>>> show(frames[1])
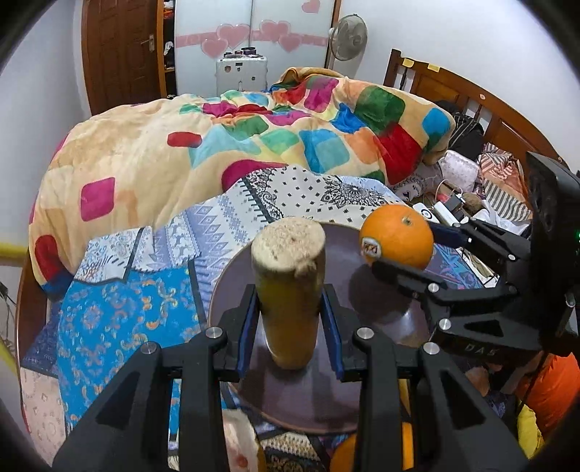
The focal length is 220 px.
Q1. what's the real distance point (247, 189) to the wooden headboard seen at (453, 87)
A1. Approx. 1367mm.

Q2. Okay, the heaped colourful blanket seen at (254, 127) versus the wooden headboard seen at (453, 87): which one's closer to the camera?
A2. The heaped colourful blanket.

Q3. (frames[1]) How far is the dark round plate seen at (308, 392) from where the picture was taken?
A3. Approx. 136mm.

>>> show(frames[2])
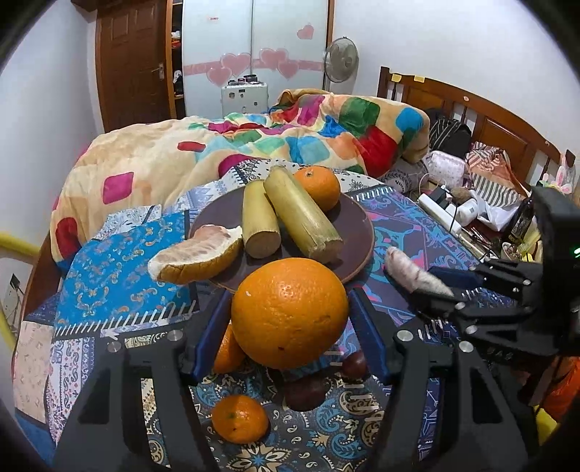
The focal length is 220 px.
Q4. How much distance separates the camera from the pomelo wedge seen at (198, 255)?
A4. Approx. 157mm.

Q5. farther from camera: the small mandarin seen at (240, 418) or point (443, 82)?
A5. Point (443, 82).

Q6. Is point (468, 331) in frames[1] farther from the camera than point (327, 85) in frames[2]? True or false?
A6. False.

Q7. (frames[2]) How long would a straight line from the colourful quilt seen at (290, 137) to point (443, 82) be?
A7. Approx. 1197mm.

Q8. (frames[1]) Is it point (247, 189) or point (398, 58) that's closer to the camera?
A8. Point (247, 189).

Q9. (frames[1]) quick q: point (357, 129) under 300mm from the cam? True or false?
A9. False.

